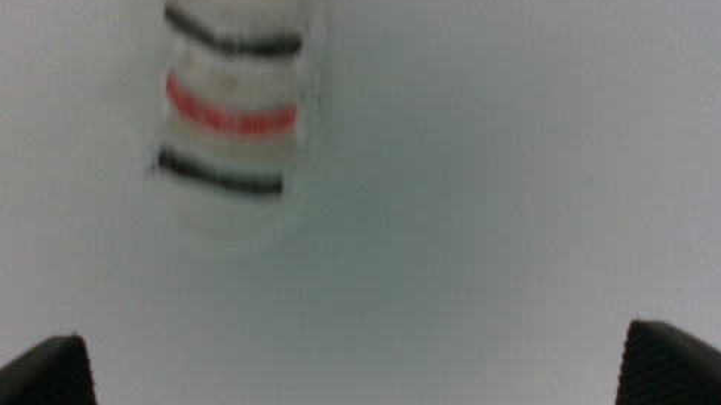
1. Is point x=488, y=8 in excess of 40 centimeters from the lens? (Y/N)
N
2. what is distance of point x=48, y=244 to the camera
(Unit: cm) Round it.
24 centimeters
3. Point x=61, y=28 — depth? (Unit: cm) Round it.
23 centimeters
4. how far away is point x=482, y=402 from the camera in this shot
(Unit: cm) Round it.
25 centimeters
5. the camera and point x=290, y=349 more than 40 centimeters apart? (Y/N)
N
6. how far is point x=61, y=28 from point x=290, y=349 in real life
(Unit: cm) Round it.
14 centimeters
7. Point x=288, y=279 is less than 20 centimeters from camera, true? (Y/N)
N
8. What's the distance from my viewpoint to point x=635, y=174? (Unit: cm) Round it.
24 centimeters
